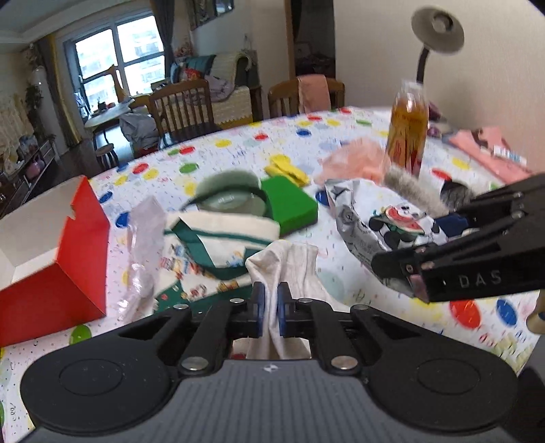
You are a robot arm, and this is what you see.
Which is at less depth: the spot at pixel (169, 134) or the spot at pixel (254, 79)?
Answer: spot at pixel (169, 134)
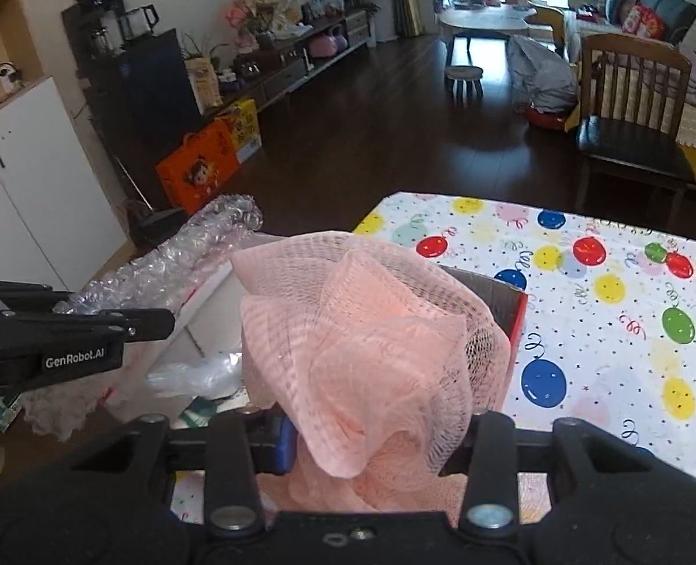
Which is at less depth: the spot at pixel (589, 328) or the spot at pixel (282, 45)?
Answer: spot at pixel (589, 328)
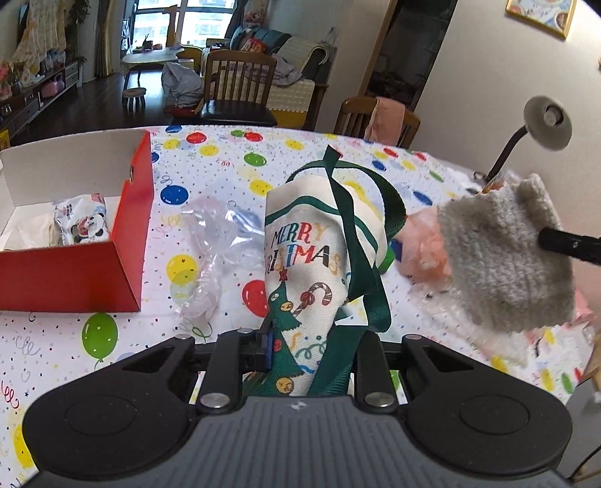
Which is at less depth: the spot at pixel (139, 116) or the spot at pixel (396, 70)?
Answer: spot at pixel (139, 116)
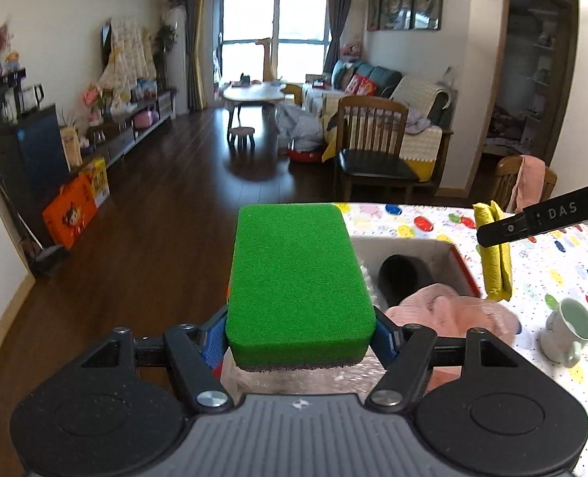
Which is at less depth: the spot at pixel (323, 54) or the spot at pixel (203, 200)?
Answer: spot at pixel (203, 200)
